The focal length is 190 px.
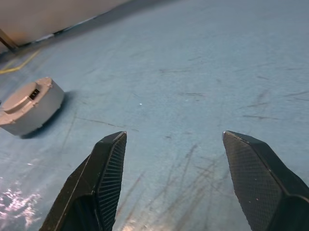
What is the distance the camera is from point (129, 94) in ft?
0.726

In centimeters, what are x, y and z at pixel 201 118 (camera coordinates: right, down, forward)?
(4.3, 0.2, 16.3)

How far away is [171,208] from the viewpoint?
0.416ft

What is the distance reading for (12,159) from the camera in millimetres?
228

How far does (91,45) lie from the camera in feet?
1.252

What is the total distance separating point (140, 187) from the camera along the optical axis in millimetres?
145

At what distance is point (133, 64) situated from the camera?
0.855 ft

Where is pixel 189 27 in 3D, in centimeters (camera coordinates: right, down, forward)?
(5.4, -12.4, 26.6)

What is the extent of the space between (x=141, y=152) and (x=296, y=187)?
4.63 inches

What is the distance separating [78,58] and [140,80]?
19.5cm

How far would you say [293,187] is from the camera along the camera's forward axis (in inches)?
2.36

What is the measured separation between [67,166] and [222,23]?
248mm

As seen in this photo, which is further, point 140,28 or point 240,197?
point 140,28

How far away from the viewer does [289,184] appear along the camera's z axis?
61 mm

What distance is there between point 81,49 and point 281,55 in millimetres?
354

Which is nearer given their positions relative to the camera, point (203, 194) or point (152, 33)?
point (203, 194)

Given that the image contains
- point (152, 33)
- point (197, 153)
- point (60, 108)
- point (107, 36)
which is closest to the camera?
point (197, 153)

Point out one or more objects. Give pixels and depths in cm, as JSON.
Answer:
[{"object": "housing", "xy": [29, 105], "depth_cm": 23.3}]
